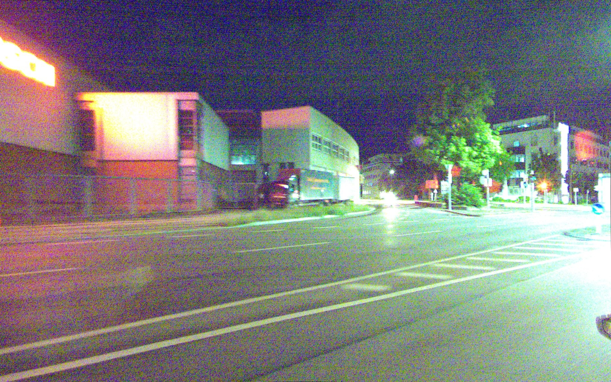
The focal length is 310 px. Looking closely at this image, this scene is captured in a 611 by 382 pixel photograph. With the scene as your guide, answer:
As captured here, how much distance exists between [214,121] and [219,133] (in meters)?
2.05

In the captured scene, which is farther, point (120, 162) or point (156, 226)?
point (120, 162)

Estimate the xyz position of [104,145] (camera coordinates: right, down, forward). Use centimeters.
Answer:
(-1681, -383, 2586)

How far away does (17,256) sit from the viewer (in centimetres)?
660

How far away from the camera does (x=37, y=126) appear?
22148 mm

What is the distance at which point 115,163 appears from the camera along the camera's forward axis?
26.0 metres

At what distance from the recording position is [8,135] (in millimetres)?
19780

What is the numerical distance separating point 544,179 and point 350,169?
4340 cm

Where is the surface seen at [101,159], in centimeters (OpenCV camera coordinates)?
(-1710, -272, 2590)

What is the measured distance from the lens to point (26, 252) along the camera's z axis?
6.99 metres

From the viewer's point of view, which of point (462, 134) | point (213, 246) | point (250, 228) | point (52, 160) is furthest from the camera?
point (462, 134)

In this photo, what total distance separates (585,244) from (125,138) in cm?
2927

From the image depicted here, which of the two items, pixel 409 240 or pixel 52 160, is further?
pixel 52 160

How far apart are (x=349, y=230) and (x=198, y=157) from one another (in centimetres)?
1998

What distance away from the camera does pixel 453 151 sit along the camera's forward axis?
32.1m

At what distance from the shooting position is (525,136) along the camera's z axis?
73.1 meters

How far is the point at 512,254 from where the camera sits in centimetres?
778

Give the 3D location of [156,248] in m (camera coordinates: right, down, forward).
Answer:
(-3.82, 1.33, 7.90)

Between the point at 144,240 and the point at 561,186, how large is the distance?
309 ft

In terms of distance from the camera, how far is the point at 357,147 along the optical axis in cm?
6850

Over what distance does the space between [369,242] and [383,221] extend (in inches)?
275

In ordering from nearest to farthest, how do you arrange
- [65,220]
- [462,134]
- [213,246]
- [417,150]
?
[213,246]
[65,220]
[462,134]
[417,150]

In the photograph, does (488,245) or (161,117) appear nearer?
(488,245)
